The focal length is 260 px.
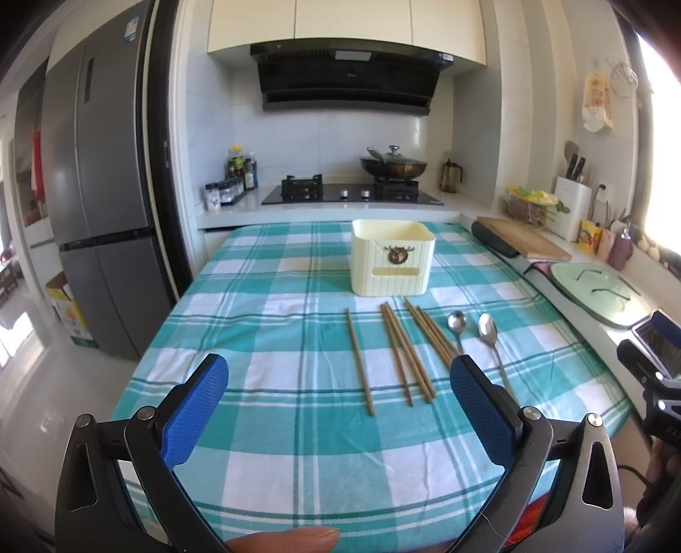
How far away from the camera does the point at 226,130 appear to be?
1.080 m

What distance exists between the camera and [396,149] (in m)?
1.068

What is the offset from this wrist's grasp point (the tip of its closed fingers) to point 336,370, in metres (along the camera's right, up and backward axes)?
(-0.002, -0.092, -0.231)

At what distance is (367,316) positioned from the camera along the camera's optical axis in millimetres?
471

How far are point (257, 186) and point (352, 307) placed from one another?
43.60 inches

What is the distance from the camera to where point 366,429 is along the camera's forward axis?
0.277m

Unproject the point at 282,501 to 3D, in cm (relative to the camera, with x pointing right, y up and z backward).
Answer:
(-5.6, -22.3, -19.2)

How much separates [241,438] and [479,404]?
0.282m

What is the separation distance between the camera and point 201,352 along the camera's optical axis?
37.5 centimetres

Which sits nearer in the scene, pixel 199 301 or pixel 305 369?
pixel 305 369

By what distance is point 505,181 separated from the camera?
0.936 metres

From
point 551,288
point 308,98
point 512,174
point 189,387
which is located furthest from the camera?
point 308,98

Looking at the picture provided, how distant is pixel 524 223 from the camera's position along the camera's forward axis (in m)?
0.802

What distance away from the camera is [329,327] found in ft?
1.454

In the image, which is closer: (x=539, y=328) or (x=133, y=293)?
(x=539, y=328)

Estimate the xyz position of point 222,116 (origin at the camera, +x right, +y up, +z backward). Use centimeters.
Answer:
(-56.0, 80.2, -100.1)

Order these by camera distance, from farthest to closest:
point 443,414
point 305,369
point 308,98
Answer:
point 308,98 → point 305,369 → point 443,414

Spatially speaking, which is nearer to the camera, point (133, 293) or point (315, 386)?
point (315, 386)

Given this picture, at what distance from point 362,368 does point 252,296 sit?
0.280 m

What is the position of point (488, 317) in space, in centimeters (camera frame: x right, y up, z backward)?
(27.2, -6.5, -41.7)

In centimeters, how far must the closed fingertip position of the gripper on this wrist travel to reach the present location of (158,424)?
9.2

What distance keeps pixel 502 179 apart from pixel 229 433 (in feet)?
4.137

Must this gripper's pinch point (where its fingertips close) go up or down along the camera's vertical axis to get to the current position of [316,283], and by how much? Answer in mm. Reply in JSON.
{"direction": "up", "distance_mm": 30}

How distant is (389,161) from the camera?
0.974 m

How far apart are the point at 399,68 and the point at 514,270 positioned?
1043 mm

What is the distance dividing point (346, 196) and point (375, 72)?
2.179ft

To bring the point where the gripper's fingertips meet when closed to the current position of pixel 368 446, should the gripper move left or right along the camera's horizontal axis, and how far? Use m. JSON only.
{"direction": "right", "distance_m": 0.035}
